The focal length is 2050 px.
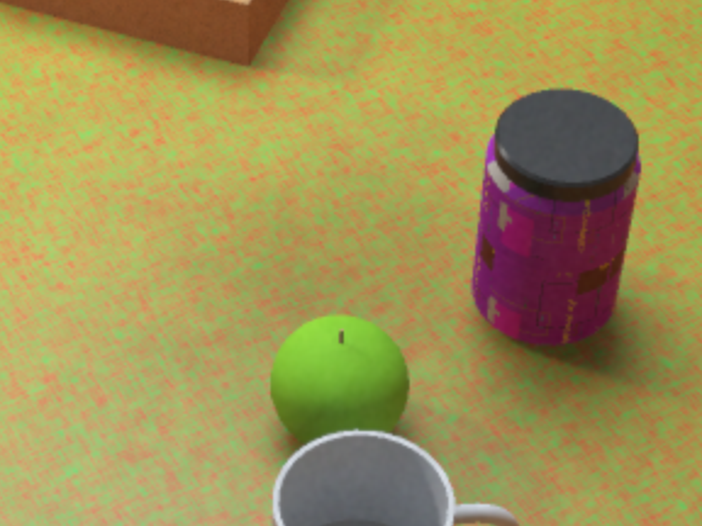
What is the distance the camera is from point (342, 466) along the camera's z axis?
3.539ft

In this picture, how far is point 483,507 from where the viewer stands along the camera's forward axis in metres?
1.043

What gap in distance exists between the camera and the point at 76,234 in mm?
1259

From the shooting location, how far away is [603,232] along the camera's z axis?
1.141 meters

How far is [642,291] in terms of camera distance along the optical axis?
124.2 centimetres

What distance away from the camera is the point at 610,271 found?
3.856 feet

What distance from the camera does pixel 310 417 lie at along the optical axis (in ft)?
3.636

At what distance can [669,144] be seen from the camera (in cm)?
132.9
